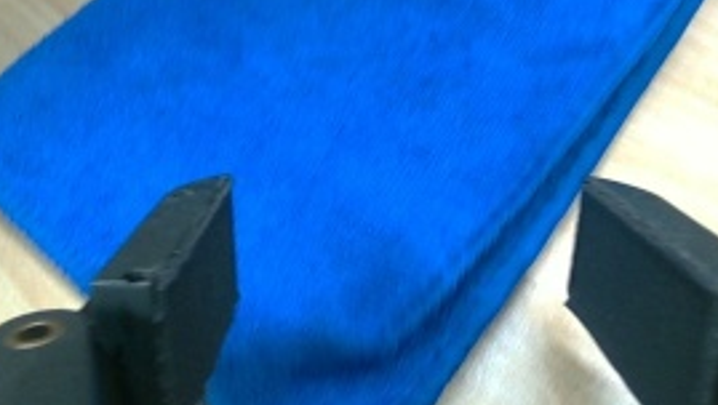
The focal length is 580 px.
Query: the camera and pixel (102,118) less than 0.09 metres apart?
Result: no
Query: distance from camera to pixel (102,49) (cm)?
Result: 17.9 centimetres
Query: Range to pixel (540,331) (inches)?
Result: 4.9 inches
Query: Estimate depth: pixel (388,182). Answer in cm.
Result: 14.5 centimetres
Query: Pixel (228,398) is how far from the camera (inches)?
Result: 5.0 inches
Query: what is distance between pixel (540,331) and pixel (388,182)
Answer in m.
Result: 0.049 metres
